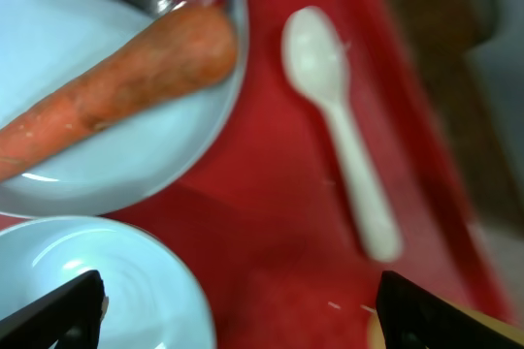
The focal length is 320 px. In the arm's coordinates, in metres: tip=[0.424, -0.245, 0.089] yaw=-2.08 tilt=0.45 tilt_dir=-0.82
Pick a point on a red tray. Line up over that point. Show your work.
Red tray: pixel (252, 219)
Spot straight below the gripper: (219, 228)
Offset right in the picture: about 0.020 m
Offset up in the picture: about 0.005 m
Picture right, in the arm's axes = (cos(yaw), sin(yaw)) = (cos(-2.08), sin(-2.08)) = (-0.487, -0.873)
Picture up, in the arm's axes = (-sin(yaw), cos(yaw)) = (0.873, -0.487)
Move = offset right * picture right + offset up * picture up = 0.020 * (-0.487, -0.873) + 0.005 * (0.873, -0.487) = (-0.005, -0.020) m
Goal = tip + move = (0.424, -0.245) + (-0.005, -0.020) = (0.419, -0.265) m
Distance to move = sqrt((-0.005)^2 + (-0.020)^2) = 0.021 m
Lined up to begin with (within 0.02 m)? 0.021 >= 0.02, so no
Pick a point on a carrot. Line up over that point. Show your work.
Carrot: pixel (177, 58)
Spot straight below the gripper: (219, 228)
Offset right in the picture: about -0.022 m
Offset up in the picture: about 0.083 m
Picture right, in the arm's axes = (cos(yaw), sin(yaw)) = (cos(-2.08), sin(-2.08)) = (-0.487, -0.873)
Picture up, in the arm's axes = (-sin(yaw), cos(yaw)) = (0.873, -0.487)
Move = offset right * picture right + offset up * picture up = -0.022 * (-0.487, -0.873) + 0.083 * (0.873, -0.487) = (0.083, -0.021) m
Goal = tip + move = (0.424, -0.245) + (0.083, -0.021) = (0.507, -0.266) m
Distance to move = sqrt(0.083^2 + (-0.021)^2) = 0.086 m
Lined up to begin with (within 0.02 m)? 0.086 >= 0.02, so no
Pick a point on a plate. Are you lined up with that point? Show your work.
Plate: pixel (15, 47)
Spot straight below the gripper: (219, 228)
Offset right in the picture: about -0.105 m
Offset up in the picture: about 0.095 m
Picture right, in the arm's axes = (cos(yaw), sin(yaw)) = (cos(-2.08), sin(-2.08)) = (-0.487, -0.873)
Picture up, in the arm's axes = (-sin(yaw), cos(yaw)) = (0.873, -0.487)
Move = offset right * picture right + offset up * picture up = -0.105 * (-0.487, -0.873) + 0.095 * (0.873, -0.487) = (0.134, 0.045) m
Goal = tip + move = (0.424, -0.245) + (0.134, 0.045) = (0.558, -0.200) m
Distance to move = sqrt(0.134^2 + 0.045^2) = 0.141 m
Lined up (within 0.02 m)? 0.141 >= 0.02, so no
